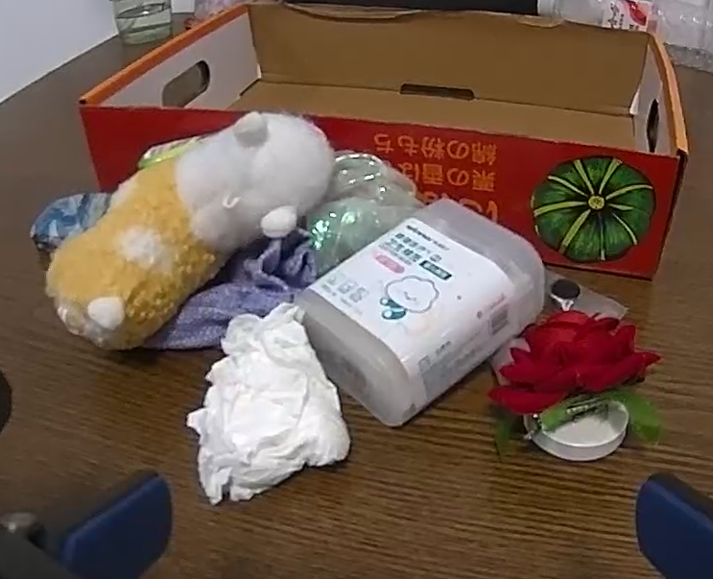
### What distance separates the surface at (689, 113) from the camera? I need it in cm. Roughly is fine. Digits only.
54

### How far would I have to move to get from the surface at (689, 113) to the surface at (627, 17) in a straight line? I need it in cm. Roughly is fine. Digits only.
15

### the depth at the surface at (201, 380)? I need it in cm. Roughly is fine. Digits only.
30

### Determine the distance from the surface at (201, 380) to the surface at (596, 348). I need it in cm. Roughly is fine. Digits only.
16

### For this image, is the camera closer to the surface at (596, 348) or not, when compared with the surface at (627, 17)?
yep

